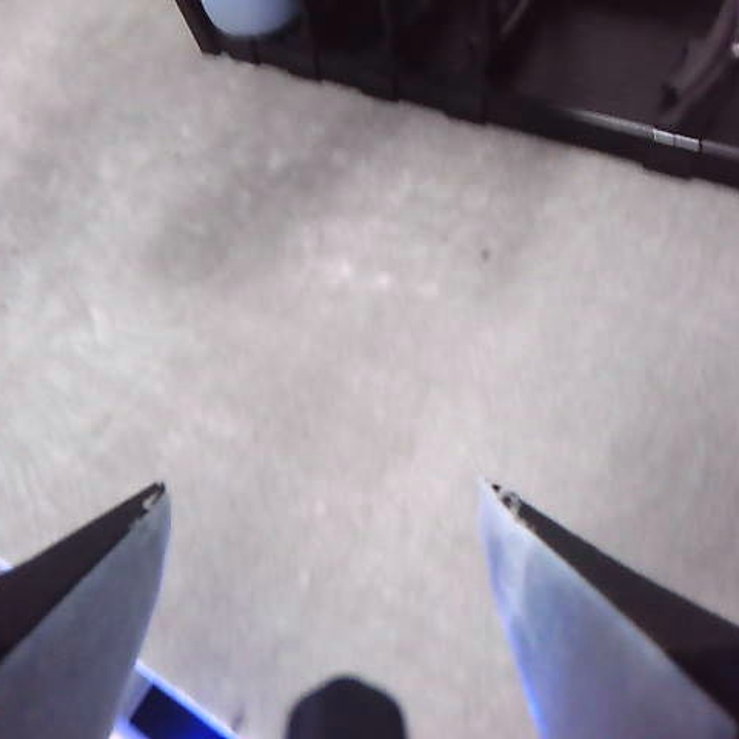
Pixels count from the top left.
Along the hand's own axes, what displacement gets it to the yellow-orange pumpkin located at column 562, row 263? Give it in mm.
No yellow-orange pumpkin in this image.
